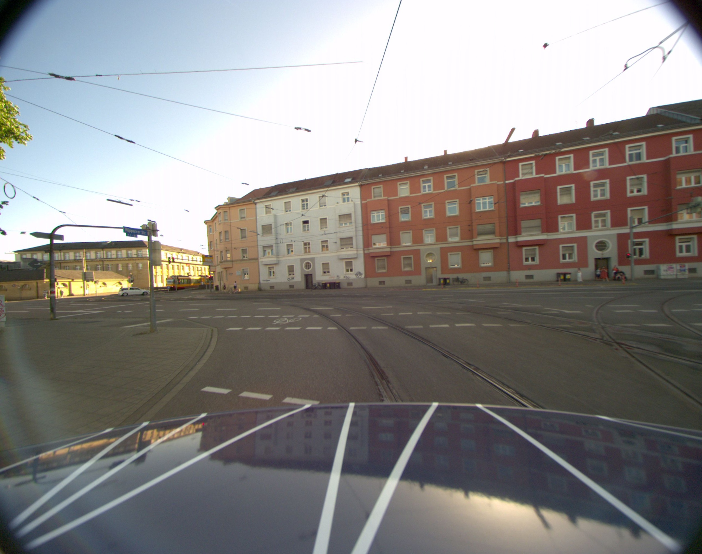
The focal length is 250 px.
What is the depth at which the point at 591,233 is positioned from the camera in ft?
89.7

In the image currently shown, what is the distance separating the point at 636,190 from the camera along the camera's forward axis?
2827 centimetres

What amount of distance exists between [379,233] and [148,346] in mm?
29796

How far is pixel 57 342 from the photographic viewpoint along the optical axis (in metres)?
8.01

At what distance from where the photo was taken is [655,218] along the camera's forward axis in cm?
2568

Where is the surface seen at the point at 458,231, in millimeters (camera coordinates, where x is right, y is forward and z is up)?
(13567, 31649, 6197)

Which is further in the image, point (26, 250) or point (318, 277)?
point (26, 250)

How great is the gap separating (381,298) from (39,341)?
619 inches

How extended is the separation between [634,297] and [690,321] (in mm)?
6613

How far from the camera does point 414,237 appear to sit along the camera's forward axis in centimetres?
3317

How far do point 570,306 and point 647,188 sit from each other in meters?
29.2

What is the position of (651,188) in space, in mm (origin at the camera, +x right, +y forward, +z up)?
(31217, 25718, 9462)

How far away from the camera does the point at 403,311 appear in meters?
10.6

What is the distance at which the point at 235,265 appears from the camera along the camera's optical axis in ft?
139

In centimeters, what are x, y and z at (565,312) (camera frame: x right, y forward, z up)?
(749, 866, -115)

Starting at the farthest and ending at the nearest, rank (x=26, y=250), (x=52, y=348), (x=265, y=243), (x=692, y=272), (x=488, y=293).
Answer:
(x=26, y=250)
(x=265, y=243)
(x=692, y=272)
(x=488, y=293)
(x=52, y=348)

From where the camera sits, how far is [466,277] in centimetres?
3135

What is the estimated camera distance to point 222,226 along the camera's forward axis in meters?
42.4

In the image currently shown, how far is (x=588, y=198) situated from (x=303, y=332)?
3555 cm

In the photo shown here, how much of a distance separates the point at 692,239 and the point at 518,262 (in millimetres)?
15301

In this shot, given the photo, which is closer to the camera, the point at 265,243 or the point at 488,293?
the point at 488,293

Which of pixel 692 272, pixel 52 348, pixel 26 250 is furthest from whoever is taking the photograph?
pixel 26 250

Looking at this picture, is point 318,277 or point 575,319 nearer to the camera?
point 575,319
